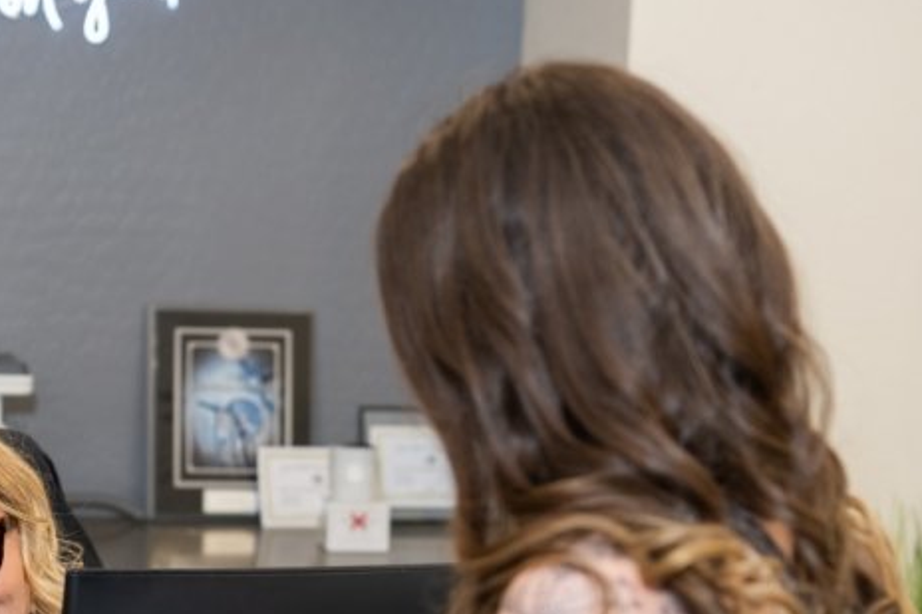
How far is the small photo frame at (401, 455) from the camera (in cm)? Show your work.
Endpoints: (387, 405), (431, 519)
Actual span ~ 27.6 cm
Apparent span = sqrt((431 - 387)**2 + (519 - 405)**2) = 122 px
Focal length ~ 1860 px
Depth = focal length * actual span / apparent span = 1860 * 27.6 / 122 = 420.8 cm
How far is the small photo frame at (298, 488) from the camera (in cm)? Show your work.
Endpoints: (293, 445), (293, 530)
Actual span ~ 18.7 cm
Apparent span = 530 - 445 = 85 px
Depth = focal length * actual span / apparent span = 1860 * 18.7 / 85 = 409.2 cm
